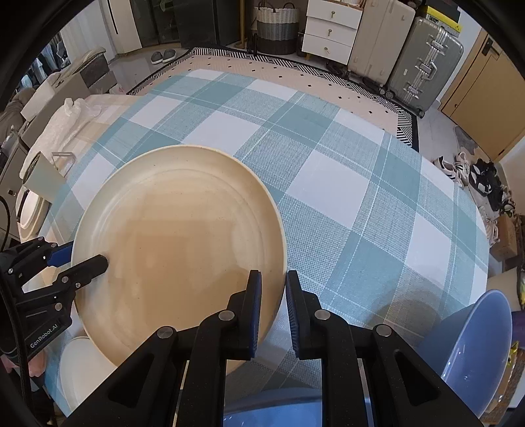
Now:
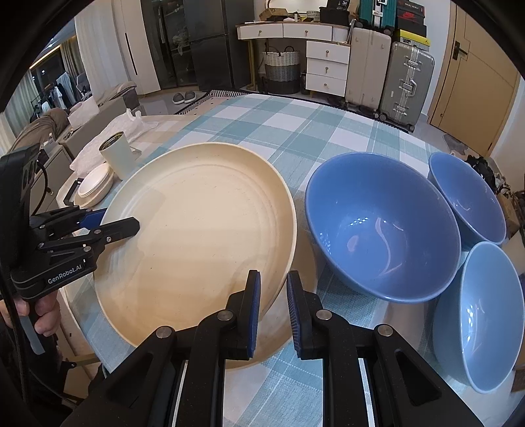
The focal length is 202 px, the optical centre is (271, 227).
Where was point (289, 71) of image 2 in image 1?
[285, 29]
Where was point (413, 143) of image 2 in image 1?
[439, 185]
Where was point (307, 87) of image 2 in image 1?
[304, 49]
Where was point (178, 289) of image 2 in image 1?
out of view
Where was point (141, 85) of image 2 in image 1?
[121, 45]
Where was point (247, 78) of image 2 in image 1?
[236, 35]
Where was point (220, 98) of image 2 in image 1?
[201, 56]
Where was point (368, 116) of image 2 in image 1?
[372, 91]
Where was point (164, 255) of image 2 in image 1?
out of view
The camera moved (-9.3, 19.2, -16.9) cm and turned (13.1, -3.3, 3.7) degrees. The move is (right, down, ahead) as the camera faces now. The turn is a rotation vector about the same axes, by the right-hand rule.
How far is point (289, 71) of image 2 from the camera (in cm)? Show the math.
In image 1: (285, 29)
Lens distortion: too large to triangulate
Estimated depth ≈ 153.1 cm
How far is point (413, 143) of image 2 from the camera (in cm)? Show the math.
In image 1: (439, 185)
Lens distortion: too large to triangulate
Estimated depth ≈ 40.4 cm
